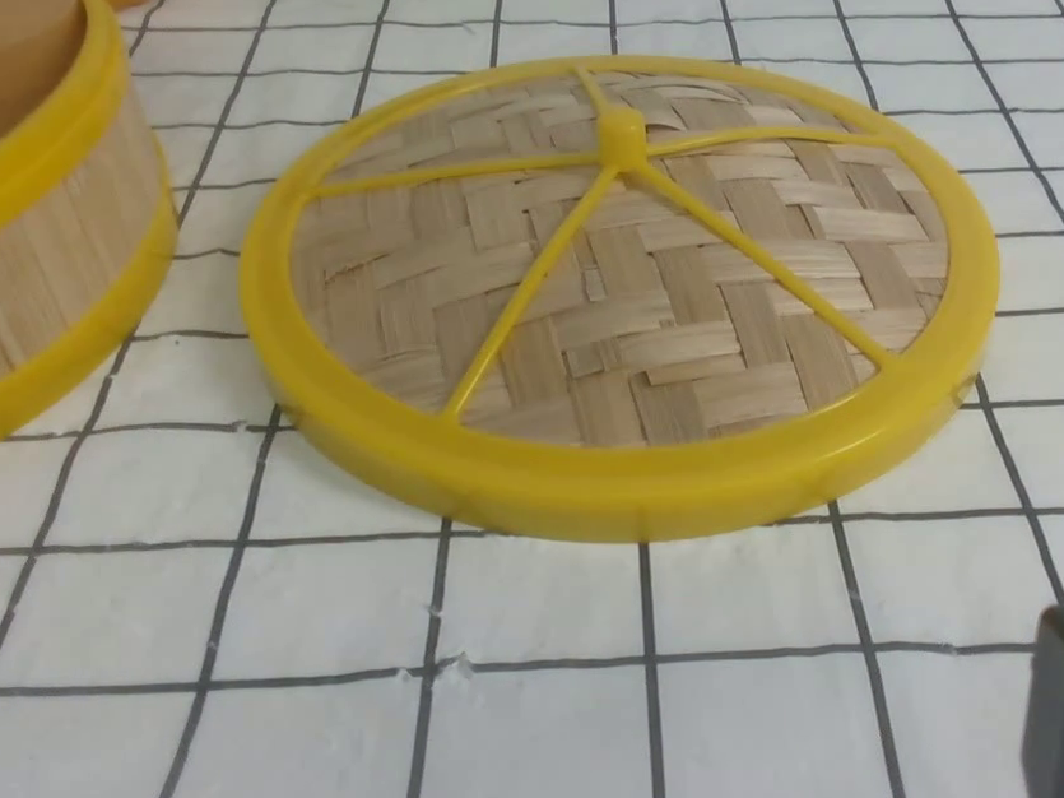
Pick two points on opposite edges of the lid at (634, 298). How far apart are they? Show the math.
True size ≈ 20.8 cm
Edges: (240, 298), (997, 298)
Size in pixels = 997 - 240 = 757 px
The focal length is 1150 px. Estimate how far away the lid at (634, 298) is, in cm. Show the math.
Distance = focal length · true size / size in pixels = 1150 · 20.8 / 757 = 31.6 cm
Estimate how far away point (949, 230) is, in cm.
34.1
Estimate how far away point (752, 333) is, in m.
0.295
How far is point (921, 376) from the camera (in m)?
0.293
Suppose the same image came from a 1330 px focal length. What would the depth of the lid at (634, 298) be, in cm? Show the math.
Distance = focal length · true size / size in pixels = 1330 · 20.8 / 757 = 36.5 cm
